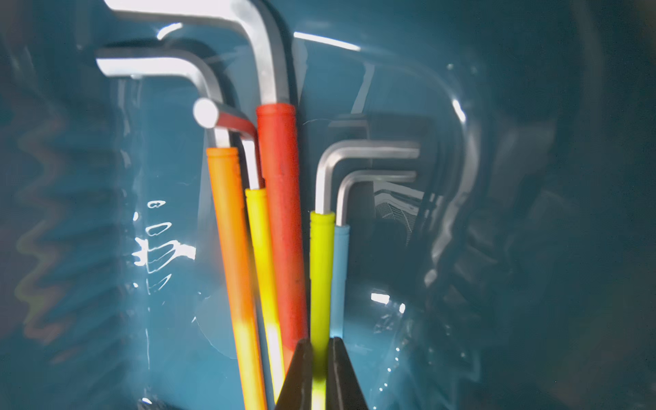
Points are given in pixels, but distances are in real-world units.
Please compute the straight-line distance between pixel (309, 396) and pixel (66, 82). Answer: I get 0.11 m.
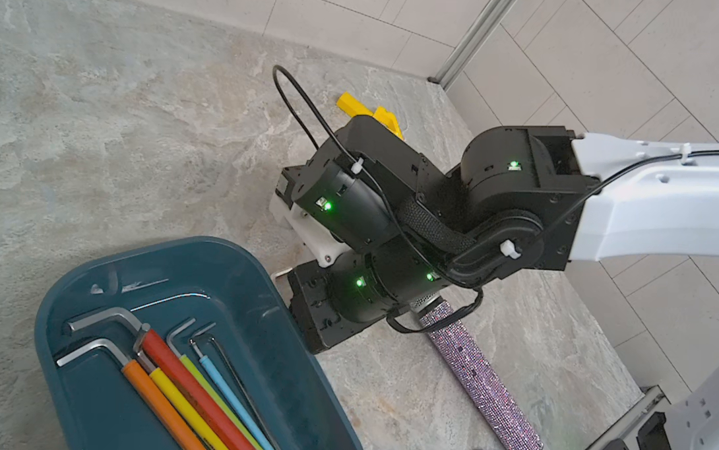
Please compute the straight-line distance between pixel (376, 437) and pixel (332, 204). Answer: I get 0.23 m.
